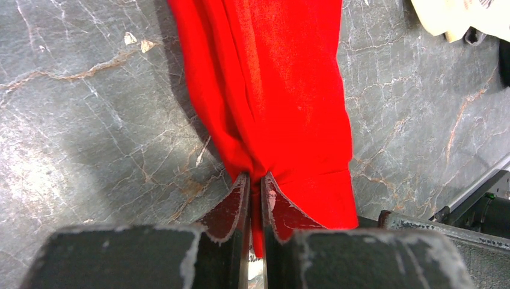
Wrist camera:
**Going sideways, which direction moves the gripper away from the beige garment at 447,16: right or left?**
Left

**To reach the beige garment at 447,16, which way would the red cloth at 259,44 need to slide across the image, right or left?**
Right

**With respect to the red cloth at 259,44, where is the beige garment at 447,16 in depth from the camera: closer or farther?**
Farther

